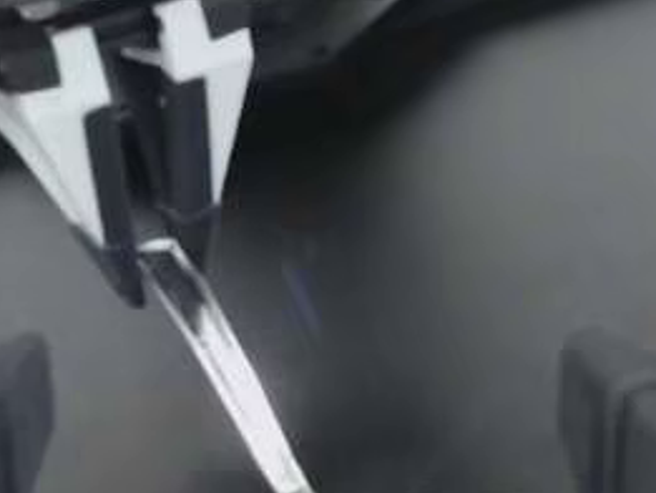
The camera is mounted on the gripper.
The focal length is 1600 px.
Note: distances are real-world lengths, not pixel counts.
distance from point [252, 340] to point [549, 132] is roughly 13.4 cm
Of point [245, 426] and point [546, 225], the camera is closer to point [245, 426].
Point [245, 426] lies at a distance from point [131, 44] of about 11.1 cm.
The photo places point [162, 466] at a depth of 48.5 cm.
From the camera's viewpoint, the farther of point [131, 44] and point [252, 340] is point [252, 340].
Point [451, 433] is at a depth of 46.4 cm.
Point [549, 132] lies at roughly 57.3 cm from the camera.
